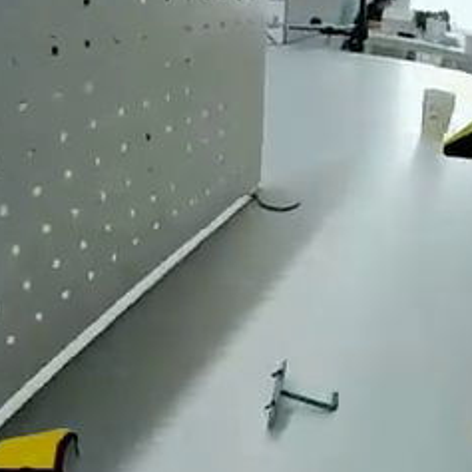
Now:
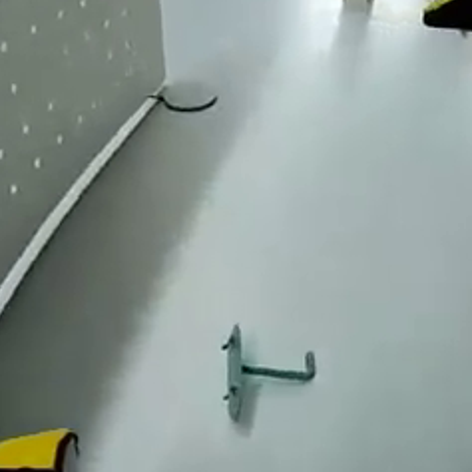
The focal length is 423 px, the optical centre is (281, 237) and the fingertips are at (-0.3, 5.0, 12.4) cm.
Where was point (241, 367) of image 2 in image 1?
[281, 391]
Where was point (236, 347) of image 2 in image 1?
[281, 376]
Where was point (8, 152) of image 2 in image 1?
[113, 228]
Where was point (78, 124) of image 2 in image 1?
[174, 215]
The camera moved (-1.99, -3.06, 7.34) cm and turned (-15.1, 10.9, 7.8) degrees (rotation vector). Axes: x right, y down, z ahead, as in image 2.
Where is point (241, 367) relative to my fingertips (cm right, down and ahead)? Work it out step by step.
In image 1: (281, 391)
Lens distortion: small
Without the rotation = (281, 391) rotated by (15.1, -10.9, -7.8) degrees = (214, 279)
Shift in y = 279 − 367 = -88 px
Pixels from centre = 279 − 237 = 42 px
Depth = (focal length × move down − pixels from centre × move ahead) / shift = (423 × (-3.06) − 42 × 7.34) / (-88) = (-1294.38 − 308.28) / (-88) = -1602.66 / (-88) = 18.2 cm
Right of the camera ≈ -1.8 cm
Down from the camera ≈ 5.8 cm
From the fingertips = (right, down, depth) − fingertips = (-1.8, 5.8, 18.2) − (-0.3, 5.0, 12.4) = (-1.5, 0.8, 5.8) cm
Between the fingers? no
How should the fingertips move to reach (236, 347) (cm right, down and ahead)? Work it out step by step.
In image 1: (281, 376)
Lens distortion: small
Without the rotation = (281, 376) rotated by (15.1, -10.9, -7.8) degrees = (212, 265)
Shift in y = 265 − 347 = -82 px
Pixels from centre = 265 − 237 = 28 px
Depth = (focal length × move down − pixels from centre × move ahead) / shift = (423 × (-3.06) − 28 × 7.34) / (-82) = (-1294.38 − 205.52) / (-82) = -1499.9 / (-82) = 18.3 cm
Right of the camera ≈ -2.0 cm
Down from the camera ≈ 4.9 cm
From the fingertips = (right, down, depth) − fingertips = (-2.0, 4.9, 18.3) − (-0.3, 5.0, 12.4) = (-1.7, -0.1, 5.9) cm
Between the fingers? no
